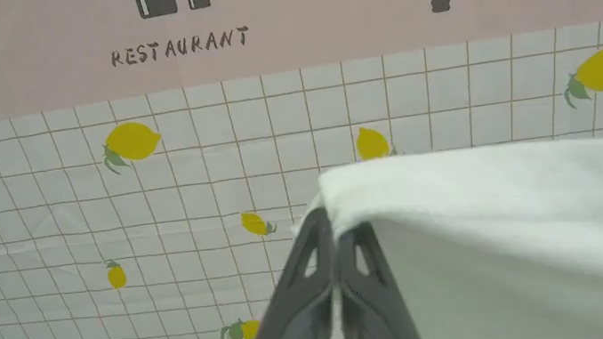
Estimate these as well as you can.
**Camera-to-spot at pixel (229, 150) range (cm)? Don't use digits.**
Fifty-eight centimetres.

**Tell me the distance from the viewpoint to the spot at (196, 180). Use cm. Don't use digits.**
Sixty centimetres.

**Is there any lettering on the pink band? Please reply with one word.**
Yes

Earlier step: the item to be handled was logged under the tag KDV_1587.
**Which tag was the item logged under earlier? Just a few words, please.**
The tag KDV_1587

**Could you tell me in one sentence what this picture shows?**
A dark gripper holds a white, cloth-like item over a surface printed with a grid, yellow lemons and a pink band reading "RESTAURANT".

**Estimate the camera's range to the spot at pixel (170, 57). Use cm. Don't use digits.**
Fifty-four centimetres.

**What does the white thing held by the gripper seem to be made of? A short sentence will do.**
It seems to be made of soft fabric.

